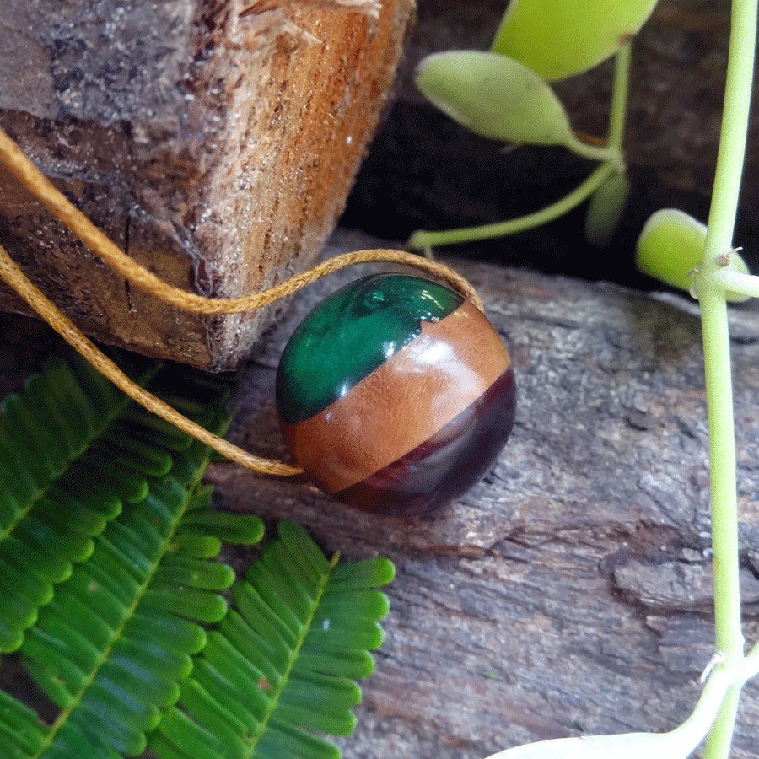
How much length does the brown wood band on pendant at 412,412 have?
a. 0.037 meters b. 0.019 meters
b.
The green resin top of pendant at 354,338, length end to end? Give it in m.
0.016 meters
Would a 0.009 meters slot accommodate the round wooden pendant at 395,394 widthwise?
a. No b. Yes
a.
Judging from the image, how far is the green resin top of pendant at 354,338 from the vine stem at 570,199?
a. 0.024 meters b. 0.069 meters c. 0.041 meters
c.
